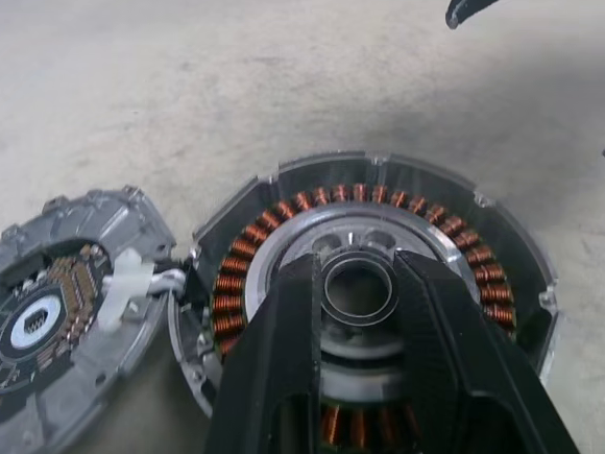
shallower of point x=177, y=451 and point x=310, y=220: point x=177, y=451
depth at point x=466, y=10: 11 cm
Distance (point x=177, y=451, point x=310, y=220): 6 cm
